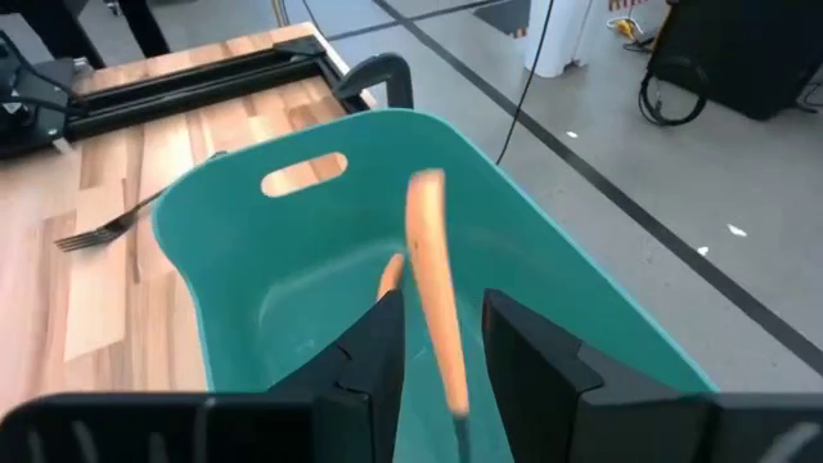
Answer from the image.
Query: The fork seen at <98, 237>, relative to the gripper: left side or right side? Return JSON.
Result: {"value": "left"}
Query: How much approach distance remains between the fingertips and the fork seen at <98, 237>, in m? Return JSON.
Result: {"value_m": 0.259}
